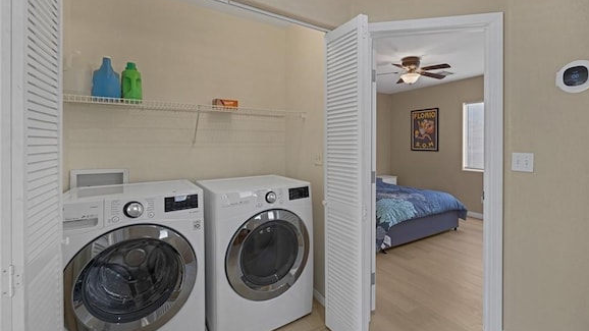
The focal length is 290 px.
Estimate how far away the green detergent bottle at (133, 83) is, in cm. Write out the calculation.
Edge pixels: (132, 61), (131, 100)
True size ≈ 26.0 cm
Size in pixels = √((132 - 131)² + (100 - 61)²) = 39 px
Distance from the camera = focal length · true size / size in pixels = 290 · 26.0 / 39 = 193.3 cm
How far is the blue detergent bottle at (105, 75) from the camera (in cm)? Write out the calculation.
Edge pixels: (105, 56), (105, 98)
True size ≈ 26.8 cm
Size in pixels = 98 - 56 = 42 px
Distance from the camera = focal length · true size / size in pixels = 290 · 26.8 / 42 = 185.0 cm
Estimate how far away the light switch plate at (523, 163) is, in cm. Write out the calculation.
Edge pixels: (511, 162), (533, 162)
True size ≈ 13.9 cm
Size in pixels = 533 - 511 = 22 px
Distance from the camera = focal length · true size / size in pixels = 290 · 13.9 / 22 = 183.2 cm
